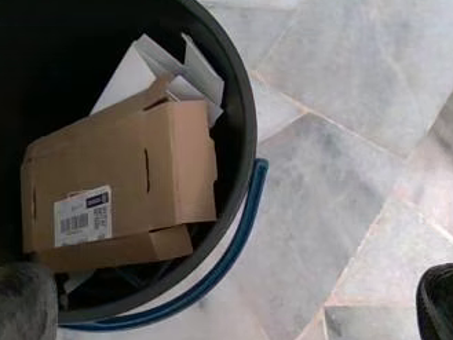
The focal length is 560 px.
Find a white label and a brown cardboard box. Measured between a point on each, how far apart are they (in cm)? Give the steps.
White label: at (84, 212), depth ≈ 54.8 cm
Brown cardboard box: at (114, 183), depth ≈ 51.3 cm
Difference in the image plane ≈ 4.1 cm
Depth difference = 54.8 − 51.3 = 3.5 cm
Straight-line distance = √(difference in the image plane² + depth difference²) = √(4.1² + 3.5²) = 5.4 cm
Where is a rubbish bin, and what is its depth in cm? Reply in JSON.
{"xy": [17, 59], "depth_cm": 50.6}
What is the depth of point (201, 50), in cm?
44.9
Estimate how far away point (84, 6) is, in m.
0.460
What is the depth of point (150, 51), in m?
0.480
